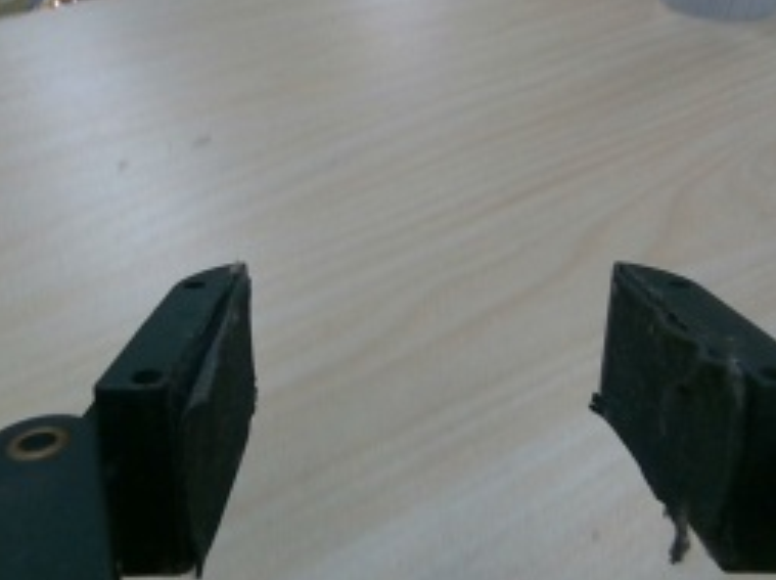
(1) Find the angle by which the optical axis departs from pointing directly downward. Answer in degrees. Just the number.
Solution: 46
